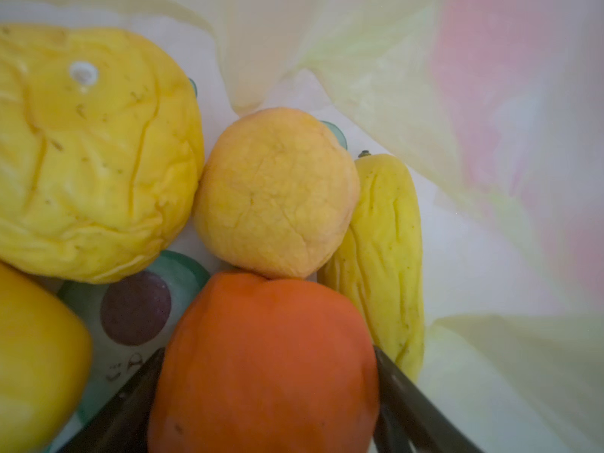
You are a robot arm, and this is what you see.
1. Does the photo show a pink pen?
No
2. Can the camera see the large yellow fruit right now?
Yes
